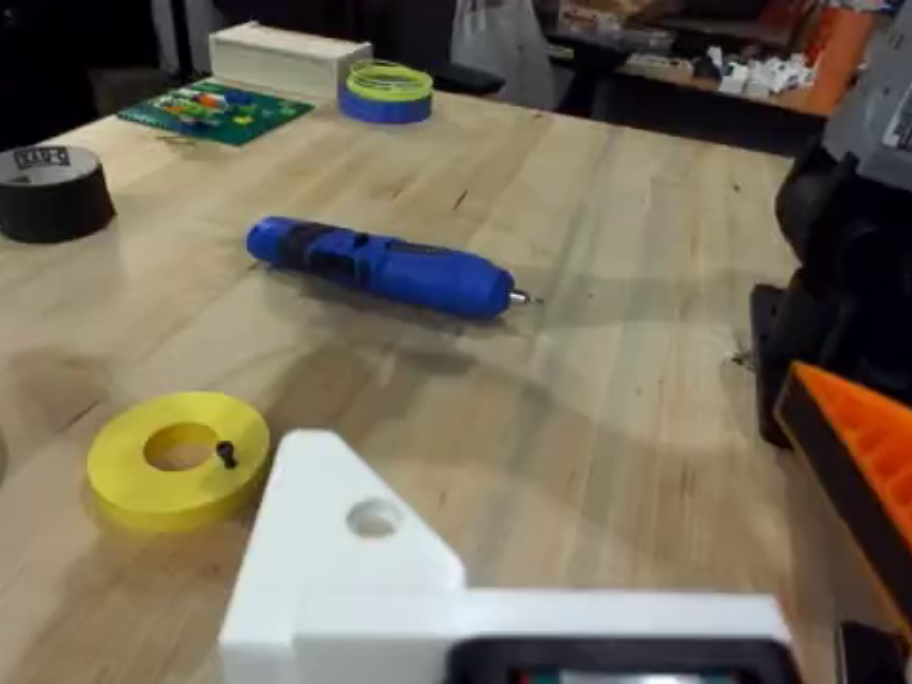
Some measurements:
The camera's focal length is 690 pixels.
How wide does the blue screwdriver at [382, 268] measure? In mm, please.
44 mm
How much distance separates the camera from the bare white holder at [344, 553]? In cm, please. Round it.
12 cm
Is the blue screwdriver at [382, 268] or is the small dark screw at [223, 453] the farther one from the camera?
The blue screwdriver
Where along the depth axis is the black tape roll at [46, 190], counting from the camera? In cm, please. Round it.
52 cm
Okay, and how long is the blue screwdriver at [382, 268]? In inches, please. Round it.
8 in
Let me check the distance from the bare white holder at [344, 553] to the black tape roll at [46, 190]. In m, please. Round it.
0.52 m
